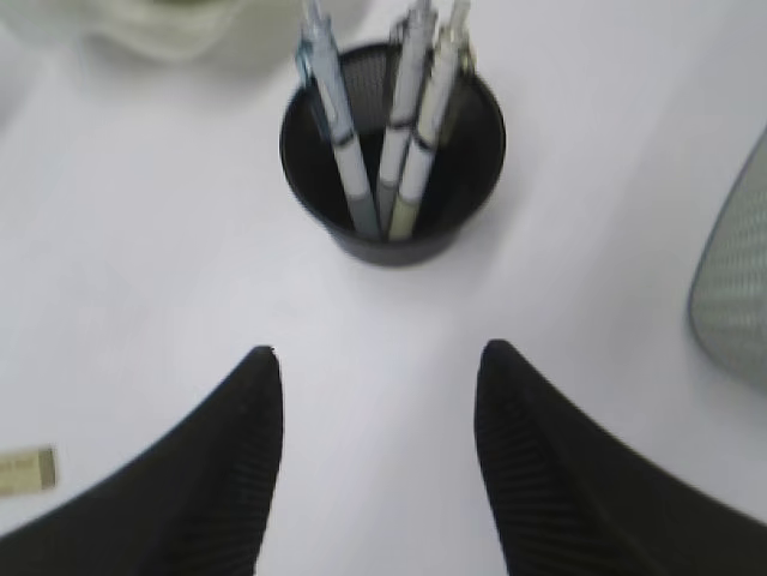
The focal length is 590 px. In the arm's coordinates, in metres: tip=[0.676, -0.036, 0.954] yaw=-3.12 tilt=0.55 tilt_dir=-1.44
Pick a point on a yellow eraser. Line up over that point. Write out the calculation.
Yellow eraser: at (28, 471)
Going straight down, the gripper lands at: (398, 358)
Offset right in the image ≈ -0.182 m
Offset up in the image ≈ -0.052 m
Image right, in the arm's axes = (cos(yaw), sin(yaw)) = (cos(-3.12), sin(-3.12)) = (-1.000, -0.022)
Image up, in the arm's axes = (-sin(yaw), cos(yaw)) = (0.022, -1.000)
Move = offset right × image right + offset up × image up = -0.182 × (-1.000, -0.022) + (-0.052) × (0.022, -1.000) = (0.181, 0.056) m
Target = tip + move = (0.676, -0.036) + (0.181, 0.056) = (0.857, 0.020) m
Distance to move = √(0.181² + 0.056²) = 0.189 m
Lined up before the move (within 0.02 m)? 0.189 ≥ 0.02, so no
